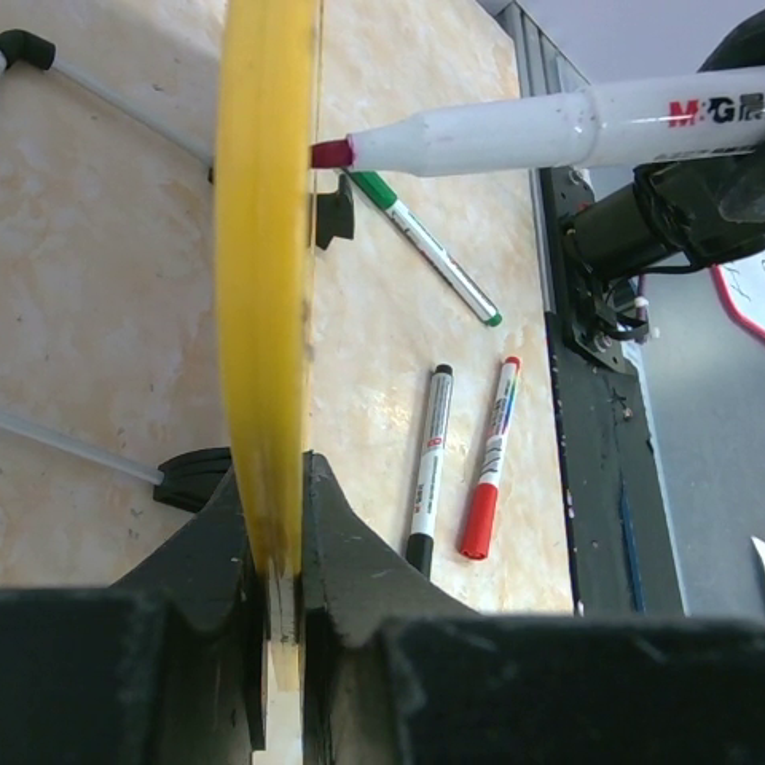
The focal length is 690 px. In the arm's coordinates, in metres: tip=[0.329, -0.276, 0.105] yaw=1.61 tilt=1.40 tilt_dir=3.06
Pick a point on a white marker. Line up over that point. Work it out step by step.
White marker: pixel (694, 115)
Where the gripper would land: (107, 556)
Offset right in the picture ≈ -0.006 m, after correcting for the viewing angle (in raw pixels, the point is right of the landing spot)
Offset up in the picture ≈ 0.015 m
Picture right, in the arm's axes = (cos(yaw), sin(yaw)) = (cos(1.61), sin(1.61)) = (-0.039, 0.999)
Picture up, in the arm's axes = (-sin(yaw), cos(yaw)) = (-0.999, -0.039)
Move = offset right × picture right + offset up × picture up = -0.006 × (-0.039, 0.999) + 0.015 × (-0.999, -0.039) = (-0.015, -0.007) m
Target = tip + move = (0.329, -0.276) + (-0.015, -0.007) = (0.314, -0.283) m
Distance to move = √((-0.015)² + (-0.007)²) = 0.017 m
Lined up already (within 0.02 m)? 0.017 < 0.02, so yes
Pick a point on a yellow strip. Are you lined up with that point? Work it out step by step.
Yellow strip: pixel (266, 94)
Where the gripper would land: (107, 556)
Offset right in the picture ≈ -0.059 m, after correcting for the viewing angle (in raw pixels, the point is right of the landing spot)
Offset up in the picture ≈ -0.004 m
Picture right, in the arm's axes = (cos(yaw), sin(yaw)) = (cos(1.61), sin(1.61)) = (-0.039, 0.999)
Picture up, in the arm's axes = (-sin(yaw), cos(yaw)) = (-0.999, -0.039)
Move = offset right × picture right + offset up × picture up = -0.059 × (-0.039, 0.999) + (-0.004) × (-0.999, -0.039) = (0.006, -0.059) m
Target = tip + move = (0.329, -0.276) + (0.006, -0.059) = (0.335, -0.335) m
Distance to move = √(0.006² + (-0.059)²) = 0.059 m
Lined up (within 0.02 m)? 0.059 ≥ 0.02, so no
